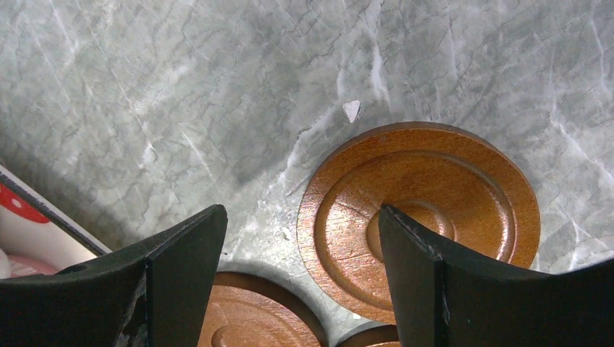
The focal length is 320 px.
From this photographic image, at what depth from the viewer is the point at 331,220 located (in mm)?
156

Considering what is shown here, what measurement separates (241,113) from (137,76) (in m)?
0.053

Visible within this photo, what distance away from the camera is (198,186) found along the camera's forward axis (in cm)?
16.8

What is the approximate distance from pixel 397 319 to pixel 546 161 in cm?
9.3

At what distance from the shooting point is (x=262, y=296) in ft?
0.577

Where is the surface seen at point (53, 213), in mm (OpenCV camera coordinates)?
(-142, 23, 170)

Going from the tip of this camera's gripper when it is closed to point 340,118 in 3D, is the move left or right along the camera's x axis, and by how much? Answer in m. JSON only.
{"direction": "right", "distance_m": 0.018}

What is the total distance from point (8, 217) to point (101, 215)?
6.4 centimetres

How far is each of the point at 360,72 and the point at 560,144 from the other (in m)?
0.090

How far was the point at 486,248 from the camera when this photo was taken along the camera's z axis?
14.9 cm

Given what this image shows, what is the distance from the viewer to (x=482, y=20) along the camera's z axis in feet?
0.387

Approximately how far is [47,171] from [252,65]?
0.464ft

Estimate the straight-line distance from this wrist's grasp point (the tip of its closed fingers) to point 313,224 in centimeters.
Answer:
1.2

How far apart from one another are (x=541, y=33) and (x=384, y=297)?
13.9 cm

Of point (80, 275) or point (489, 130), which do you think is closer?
point (80, 275)

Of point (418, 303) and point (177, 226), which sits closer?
point (418, 303)

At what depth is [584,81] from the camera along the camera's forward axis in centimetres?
12.0

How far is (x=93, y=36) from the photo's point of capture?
144mm

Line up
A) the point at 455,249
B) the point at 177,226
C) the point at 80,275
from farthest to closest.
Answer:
1. the point at 177,226
2. the point at 455,249
3. the point at 80,275

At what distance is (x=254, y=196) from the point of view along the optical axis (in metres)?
0.165

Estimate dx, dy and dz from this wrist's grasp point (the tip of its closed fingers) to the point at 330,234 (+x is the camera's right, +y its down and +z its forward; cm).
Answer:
(1.5, 1.3, 1.0)

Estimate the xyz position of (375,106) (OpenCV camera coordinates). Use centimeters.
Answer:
(2.7, -2.8, 13.7)

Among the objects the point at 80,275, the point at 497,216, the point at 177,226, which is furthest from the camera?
the point at 497,216

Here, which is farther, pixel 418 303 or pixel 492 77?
pixel 492 77

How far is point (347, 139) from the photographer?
0.144 m

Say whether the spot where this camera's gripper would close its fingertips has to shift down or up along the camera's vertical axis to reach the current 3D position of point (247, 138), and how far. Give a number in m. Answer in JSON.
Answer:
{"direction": "up", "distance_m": 0.035}

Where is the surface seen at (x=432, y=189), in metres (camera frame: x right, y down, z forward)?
(0.055, 0.008, 0.143)
